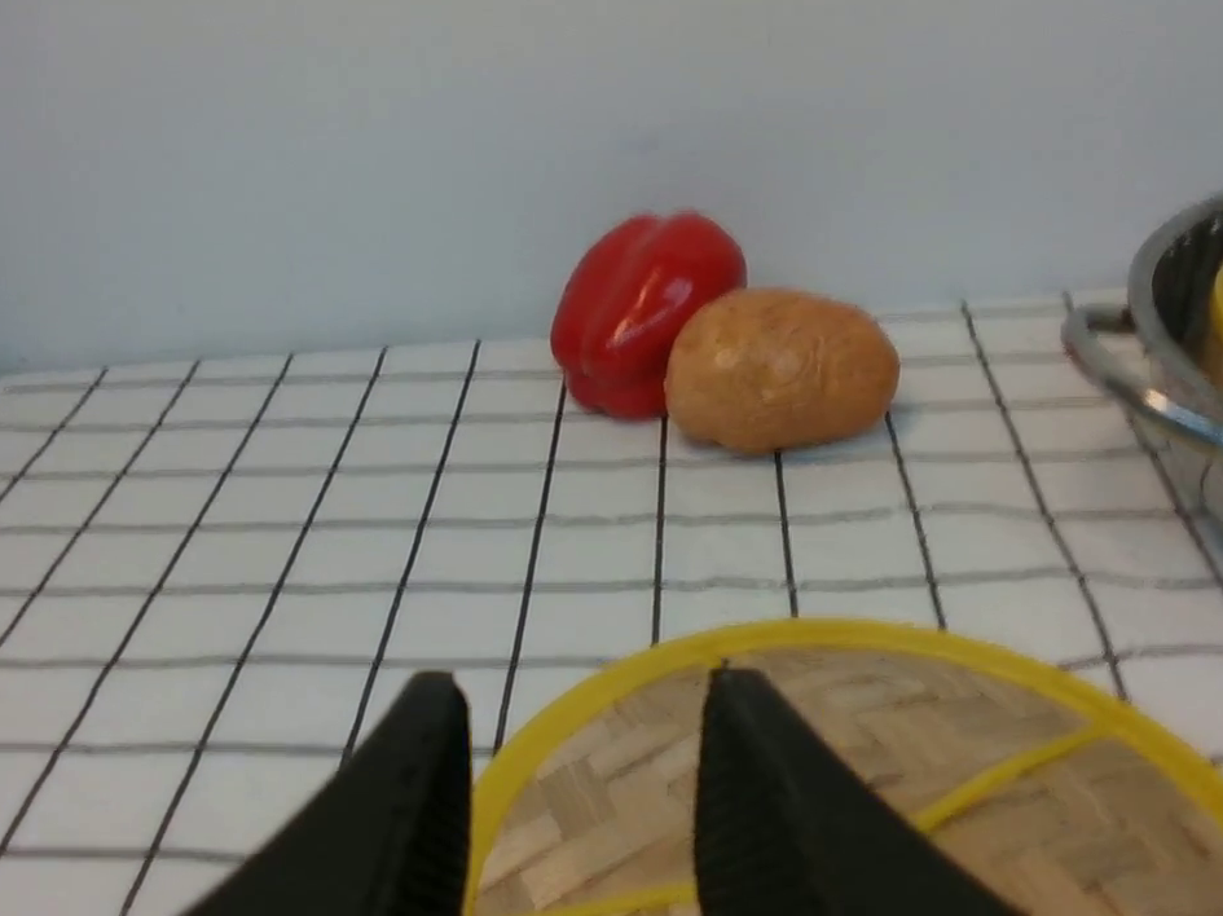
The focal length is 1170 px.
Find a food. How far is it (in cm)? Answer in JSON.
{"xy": [782, 381], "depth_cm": 42.6}
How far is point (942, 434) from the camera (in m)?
0.459
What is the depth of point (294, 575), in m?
0.420
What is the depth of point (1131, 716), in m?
0.320
